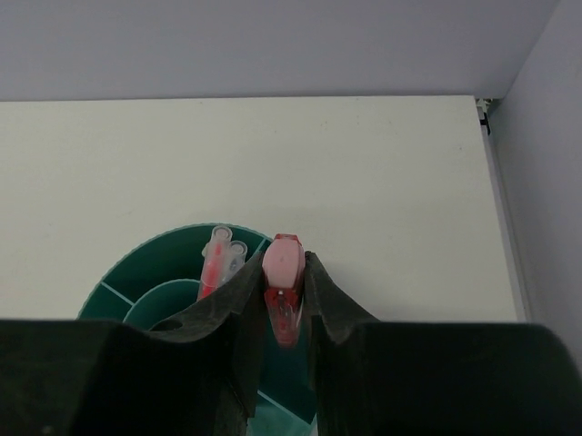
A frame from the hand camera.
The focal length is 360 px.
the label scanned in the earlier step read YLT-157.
Input: what is distance between the point at <268, 58> and the point at <436, 119>
Measure in cm.
Output: 18.1 centimetres
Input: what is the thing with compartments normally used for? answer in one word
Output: storage
Input: Checking: how far is the short pink-and-red stub near <284, 272> from my camera right now (cm)?
Output: 12.1 centimetres
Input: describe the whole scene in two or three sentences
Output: a pale tabletop is seen from above, with plain greyish walls or panels behind it and to the right. a round green container with dividers sits on it, with a couple of pinkish and whitish tube-like items inside. in front, a black gripper is pinching a small pink and red piece.
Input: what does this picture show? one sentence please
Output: a dark two-fingered gripper is holding a small pink and red object above a round green container on a pale table.
Input: Depth estimate for the point at <436, 119>, please. Measure in cm.
Output: 36.3 centimetres
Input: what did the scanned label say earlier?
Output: the label read YLT-157.
